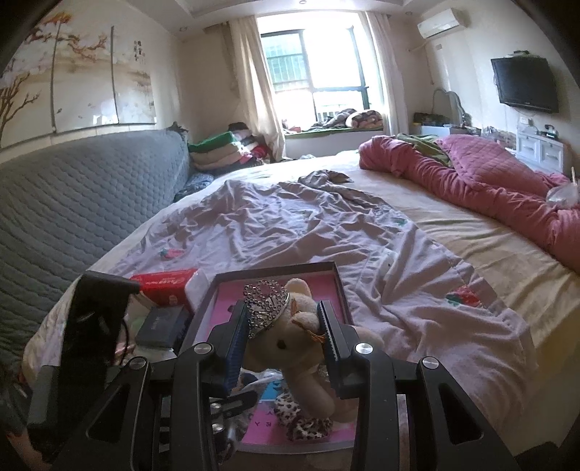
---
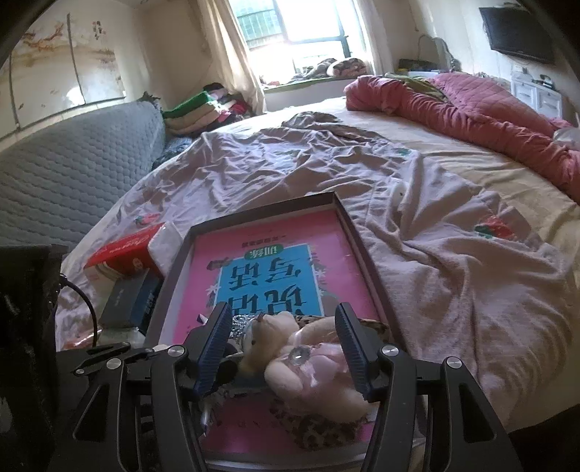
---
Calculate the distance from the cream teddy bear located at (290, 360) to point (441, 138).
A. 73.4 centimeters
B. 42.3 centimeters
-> A
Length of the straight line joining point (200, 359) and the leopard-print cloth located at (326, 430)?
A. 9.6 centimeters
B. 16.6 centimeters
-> A
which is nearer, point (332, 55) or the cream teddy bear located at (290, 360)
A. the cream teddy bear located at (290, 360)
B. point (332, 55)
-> A
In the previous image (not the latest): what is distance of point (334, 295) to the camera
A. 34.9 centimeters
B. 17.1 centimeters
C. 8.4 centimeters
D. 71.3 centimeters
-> A
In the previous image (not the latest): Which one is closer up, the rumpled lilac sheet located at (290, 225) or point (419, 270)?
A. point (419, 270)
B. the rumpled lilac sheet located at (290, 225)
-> A
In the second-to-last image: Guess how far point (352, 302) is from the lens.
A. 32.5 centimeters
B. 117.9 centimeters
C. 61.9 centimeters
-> A
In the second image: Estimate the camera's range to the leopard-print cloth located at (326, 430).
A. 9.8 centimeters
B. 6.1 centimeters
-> A
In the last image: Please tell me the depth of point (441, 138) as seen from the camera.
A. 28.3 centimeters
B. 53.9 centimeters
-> B
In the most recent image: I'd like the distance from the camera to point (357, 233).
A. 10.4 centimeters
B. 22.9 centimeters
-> B
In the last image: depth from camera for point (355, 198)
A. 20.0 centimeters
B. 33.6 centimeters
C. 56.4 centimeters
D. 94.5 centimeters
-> B
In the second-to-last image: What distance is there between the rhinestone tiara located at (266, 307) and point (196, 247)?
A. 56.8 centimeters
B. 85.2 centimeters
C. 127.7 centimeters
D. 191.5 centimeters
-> A
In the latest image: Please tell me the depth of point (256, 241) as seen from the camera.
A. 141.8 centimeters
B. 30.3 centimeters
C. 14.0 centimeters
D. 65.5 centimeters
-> B
